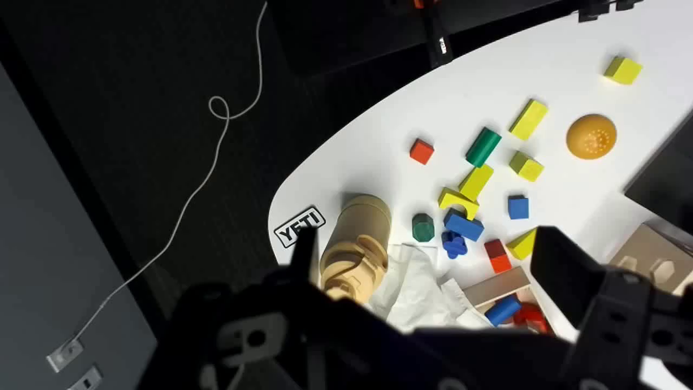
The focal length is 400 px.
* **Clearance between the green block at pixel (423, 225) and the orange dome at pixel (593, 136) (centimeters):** 23.9
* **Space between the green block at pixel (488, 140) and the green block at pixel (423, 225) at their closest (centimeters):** 11.5
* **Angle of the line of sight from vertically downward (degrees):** 22
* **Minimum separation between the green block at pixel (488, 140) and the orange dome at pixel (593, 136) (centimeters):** 10.6
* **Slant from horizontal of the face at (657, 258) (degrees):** 89
